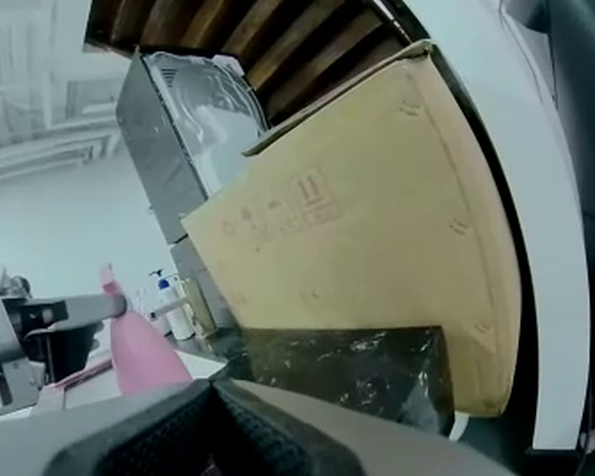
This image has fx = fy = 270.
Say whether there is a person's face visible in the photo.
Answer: No, there isn't.
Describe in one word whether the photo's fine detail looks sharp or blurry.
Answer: Blurry
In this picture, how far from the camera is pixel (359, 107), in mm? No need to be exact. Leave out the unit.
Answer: 268
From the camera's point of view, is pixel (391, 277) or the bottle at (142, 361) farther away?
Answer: pixel (391, 277)
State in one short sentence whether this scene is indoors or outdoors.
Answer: The scene is indoors, in a room with pale walls and a white ceiling.
